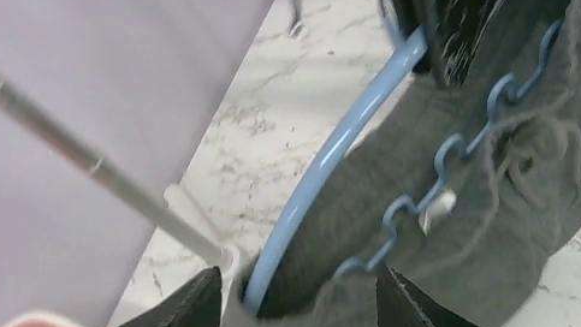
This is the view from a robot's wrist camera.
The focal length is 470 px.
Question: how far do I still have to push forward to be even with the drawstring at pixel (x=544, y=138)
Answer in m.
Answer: 0.122 m

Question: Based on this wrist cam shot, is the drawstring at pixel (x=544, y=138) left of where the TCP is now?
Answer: no

